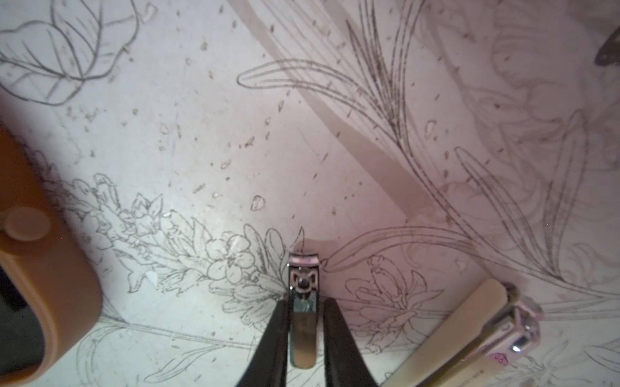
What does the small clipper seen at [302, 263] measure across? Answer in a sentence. The width of the small clipper seen at [302, 263] is 0.011 m.
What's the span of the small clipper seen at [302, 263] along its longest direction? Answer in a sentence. The actual length of the small clipper seen at [302, 263] is close to 0.049 m.
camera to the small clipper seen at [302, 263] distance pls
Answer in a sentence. The distance from the camera to the small clipper seen at [302, 263] is 0.087 m.
